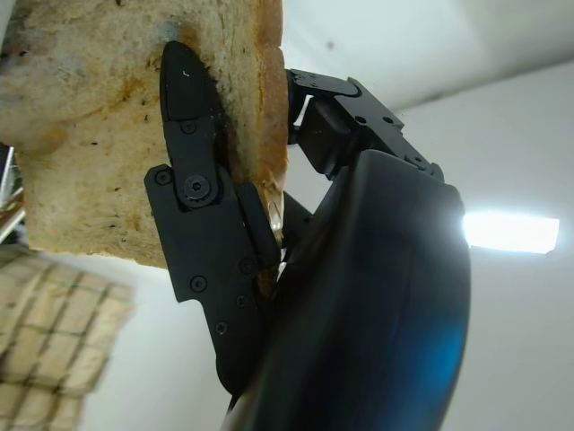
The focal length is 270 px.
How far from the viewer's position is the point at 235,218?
78 mm
